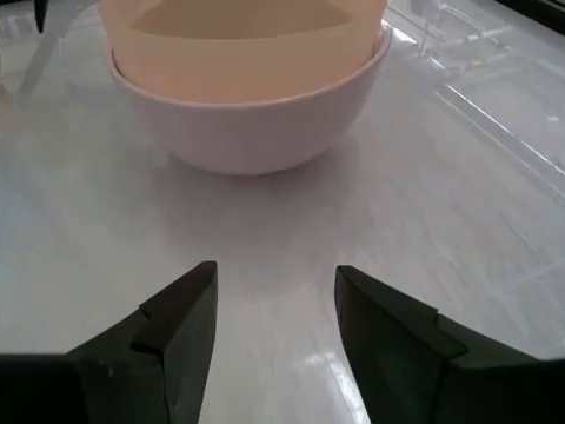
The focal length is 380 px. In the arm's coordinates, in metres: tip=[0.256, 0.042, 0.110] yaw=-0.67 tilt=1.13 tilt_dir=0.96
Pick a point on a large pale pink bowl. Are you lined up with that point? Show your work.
Large pale pink bowl: pixel (251, 130)
Where the gripper would land if it went straight down: (289, 397)
Gap right in the image ≈ -0.009 m
Gap up in the image ≈ 0.114 m
Image right, in the arm's axes = (cos(yaw), sin(yaw)) = (cos(-0.67), sin(-0.67)) = (0.784, -0.621)
Image up, in the arm's axes = (-sin(yaw), cos(yaw)) = (0.621, 0.784)
Move = gap right * image right + gap up * image up = -0.009 * (0.784, -0.621) + 0.114 * (0.621, 0.784) = (0.064, 0.095) m
Target = tip + move = (0.256, 0.042) + (0.064, 0.095) = (0.320, 0.137) m
Distance to move = sqrt(0.064^2 + 0.095^2) = 0.115 m
Lined up (within 0.02 m)? 0.115 >= 0.02, so no
